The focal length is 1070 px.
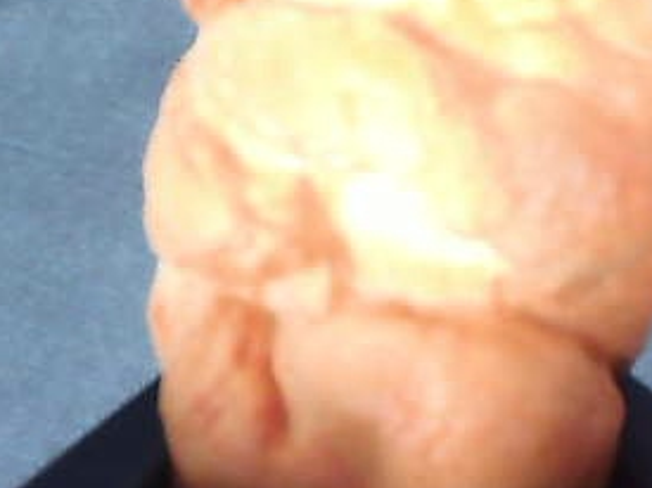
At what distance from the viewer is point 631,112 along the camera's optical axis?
0.086m

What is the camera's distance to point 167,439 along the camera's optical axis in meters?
0.098

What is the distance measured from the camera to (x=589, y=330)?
0.086 metres

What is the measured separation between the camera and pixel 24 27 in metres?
0.361

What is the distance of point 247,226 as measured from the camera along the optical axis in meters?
0.085

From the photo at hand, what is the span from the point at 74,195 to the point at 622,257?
0.905 feet

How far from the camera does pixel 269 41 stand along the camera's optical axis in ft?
0.289

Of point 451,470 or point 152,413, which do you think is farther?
point 152,413

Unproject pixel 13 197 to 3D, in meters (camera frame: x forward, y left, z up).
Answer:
(0.344, 0.098, 0.015)

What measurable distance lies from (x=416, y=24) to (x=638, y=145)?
2.1 centimetres

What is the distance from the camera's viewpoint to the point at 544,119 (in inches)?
3.26

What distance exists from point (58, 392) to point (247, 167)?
0.827 ft

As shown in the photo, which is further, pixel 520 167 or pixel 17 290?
pixel 17 290

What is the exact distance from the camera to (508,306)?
82 mm

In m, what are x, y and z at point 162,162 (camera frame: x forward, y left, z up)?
(0.091, 0.014, 0.007)

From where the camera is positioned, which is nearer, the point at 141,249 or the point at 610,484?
the point at 610,484

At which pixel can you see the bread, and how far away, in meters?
(442, 190), 0.081 meters
